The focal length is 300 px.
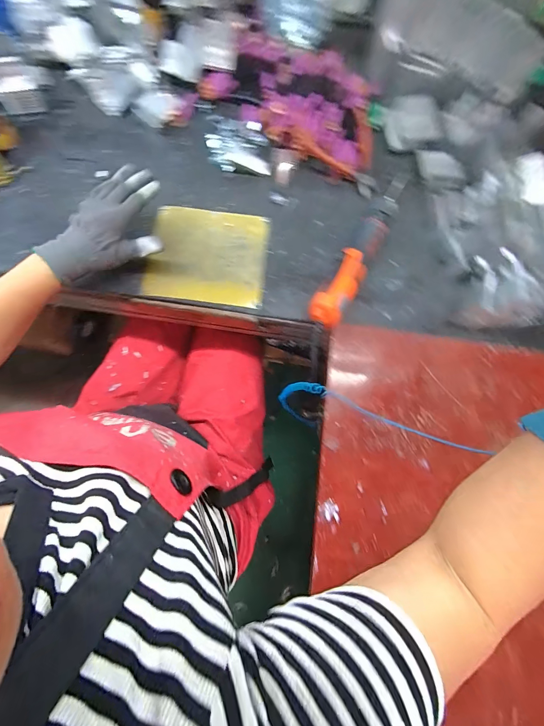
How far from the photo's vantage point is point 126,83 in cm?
50.3

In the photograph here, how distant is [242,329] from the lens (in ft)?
1.659

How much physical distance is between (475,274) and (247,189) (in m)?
0.378

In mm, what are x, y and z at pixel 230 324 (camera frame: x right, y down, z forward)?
(-68, -63, 482)

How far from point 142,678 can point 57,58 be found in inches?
32.95

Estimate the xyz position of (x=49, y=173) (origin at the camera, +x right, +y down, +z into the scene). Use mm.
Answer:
(-362, -307, 472)

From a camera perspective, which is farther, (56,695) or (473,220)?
(473,220)

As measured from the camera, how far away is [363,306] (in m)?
0.436

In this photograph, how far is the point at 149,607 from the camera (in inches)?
6.29

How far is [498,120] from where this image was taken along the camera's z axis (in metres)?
0.519

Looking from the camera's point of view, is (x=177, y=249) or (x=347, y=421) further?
(x=177, y=249)

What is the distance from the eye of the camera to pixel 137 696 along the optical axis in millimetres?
127

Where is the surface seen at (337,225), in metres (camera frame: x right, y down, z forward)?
(0.104, -0.220, 0.482)

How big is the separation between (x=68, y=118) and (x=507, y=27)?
2.490 feet

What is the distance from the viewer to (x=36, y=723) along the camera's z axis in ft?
0.369

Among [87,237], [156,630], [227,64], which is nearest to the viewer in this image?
[156,630]

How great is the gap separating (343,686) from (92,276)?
0.498m

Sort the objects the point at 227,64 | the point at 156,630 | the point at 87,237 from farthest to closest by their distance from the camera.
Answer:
the point at 227,64 > the point at 87,237 > the point at 156,630

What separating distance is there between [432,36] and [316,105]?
0.265 meters

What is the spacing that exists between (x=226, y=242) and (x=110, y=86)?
36.3 centimetres

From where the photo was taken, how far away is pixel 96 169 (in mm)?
477

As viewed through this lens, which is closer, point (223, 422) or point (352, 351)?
point (352, 351)

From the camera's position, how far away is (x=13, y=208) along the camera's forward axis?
453 mm
